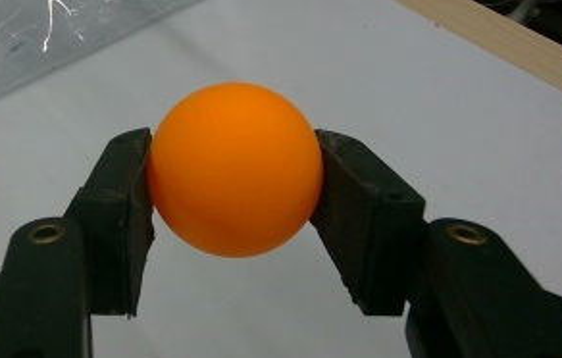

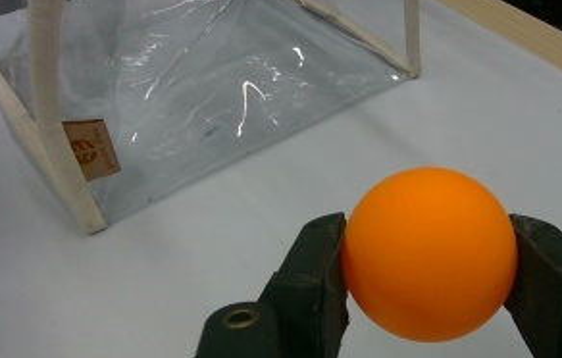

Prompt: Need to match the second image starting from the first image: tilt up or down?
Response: Up.

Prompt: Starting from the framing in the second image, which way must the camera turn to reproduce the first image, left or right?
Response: Right.

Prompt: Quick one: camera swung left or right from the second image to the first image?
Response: Right.

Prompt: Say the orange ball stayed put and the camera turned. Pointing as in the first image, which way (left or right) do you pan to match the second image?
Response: Left.

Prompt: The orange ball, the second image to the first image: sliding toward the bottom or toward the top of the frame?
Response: Toward the top.

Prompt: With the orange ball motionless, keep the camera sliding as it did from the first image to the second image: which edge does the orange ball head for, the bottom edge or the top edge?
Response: The bottom edge.

